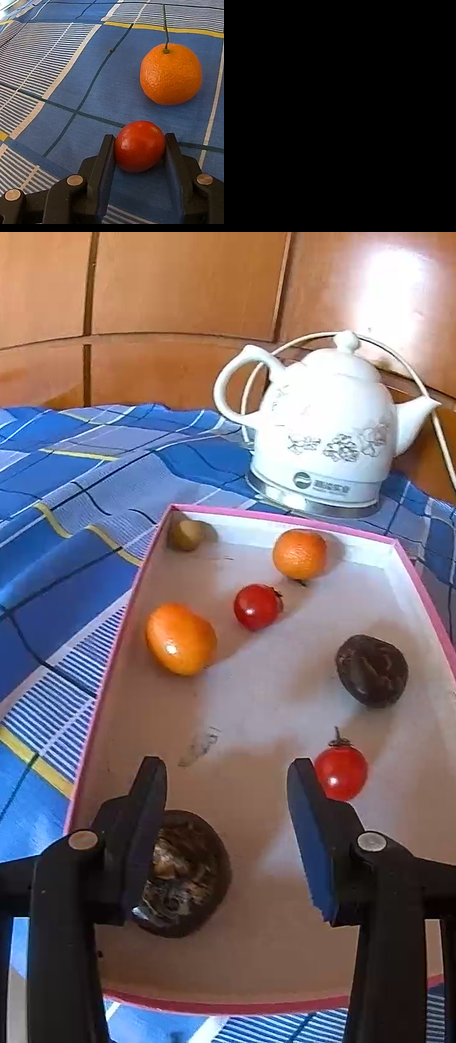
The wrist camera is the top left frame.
measured distance the red tomato @ <140, 146> to the mandarin @ <171, 74> (millimetres)	47
width of the red tomato @ <140, 146> in scene (millimetres)	27
the mandarin @ <171, 74> vs the red tomato @ <140, 146> farther	mandarin
